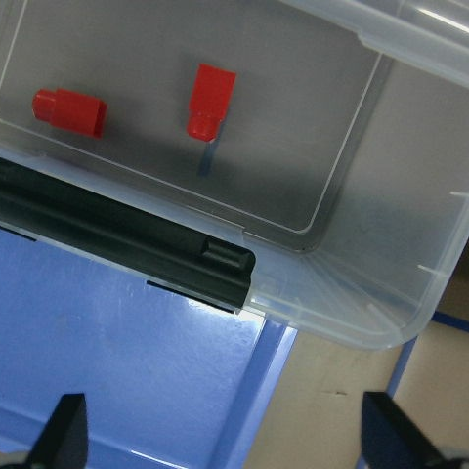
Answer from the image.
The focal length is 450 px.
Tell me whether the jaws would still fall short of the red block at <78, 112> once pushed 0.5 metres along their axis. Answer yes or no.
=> no
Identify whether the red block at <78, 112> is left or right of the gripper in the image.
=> left
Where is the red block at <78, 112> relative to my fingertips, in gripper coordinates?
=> 0.105 metres left, 0.135 metres up, 0.224 metres forward
